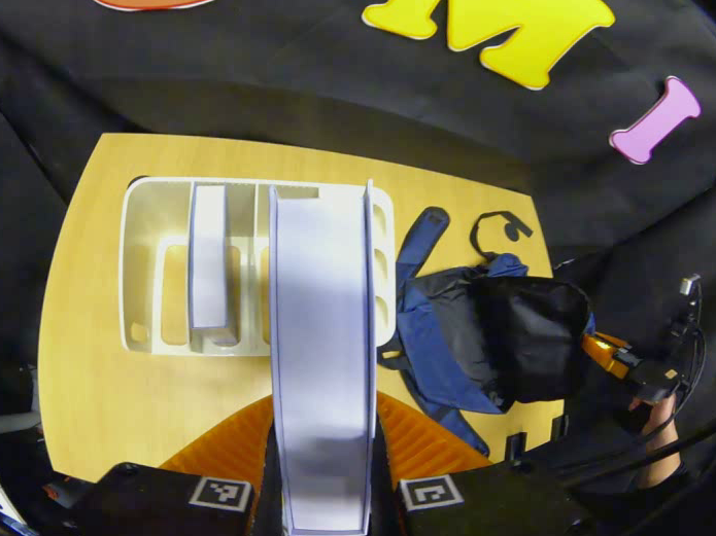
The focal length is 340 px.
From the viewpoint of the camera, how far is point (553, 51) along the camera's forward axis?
0.340 meters

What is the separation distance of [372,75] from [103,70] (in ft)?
1.534

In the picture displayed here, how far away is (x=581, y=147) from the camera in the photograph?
0.562 meters

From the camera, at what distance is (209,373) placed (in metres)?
0.418

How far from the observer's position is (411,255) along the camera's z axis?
0.601 meters

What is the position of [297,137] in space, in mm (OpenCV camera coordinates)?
(-116, -293, 588)

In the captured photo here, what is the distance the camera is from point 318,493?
0.102 meters

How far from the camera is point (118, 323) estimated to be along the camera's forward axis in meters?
0.384

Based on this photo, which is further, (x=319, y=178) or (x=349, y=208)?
(x=319, y=178)

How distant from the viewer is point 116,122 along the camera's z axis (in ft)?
1.519

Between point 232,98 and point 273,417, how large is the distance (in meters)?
0.560

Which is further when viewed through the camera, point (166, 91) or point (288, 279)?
point (166, 91)

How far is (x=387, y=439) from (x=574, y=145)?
2.486 feet

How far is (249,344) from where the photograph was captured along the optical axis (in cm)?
45.7

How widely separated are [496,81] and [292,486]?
0.620 metres

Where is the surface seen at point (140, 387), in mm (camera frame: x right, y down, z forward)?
(-308, 201, 365)

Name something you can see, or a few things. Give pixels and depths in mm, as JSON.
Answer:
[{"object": "white bookshelf", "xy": [147, 296], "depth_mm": 400}, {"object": "wooden table", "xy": [106, 398], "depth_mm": 334}, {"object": "blue schoolbag", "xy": [455, 337], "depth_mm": 545}, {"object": "white book", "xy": [324, 347], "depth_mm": 110}]

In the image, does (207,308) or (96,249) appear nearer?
(207,308)
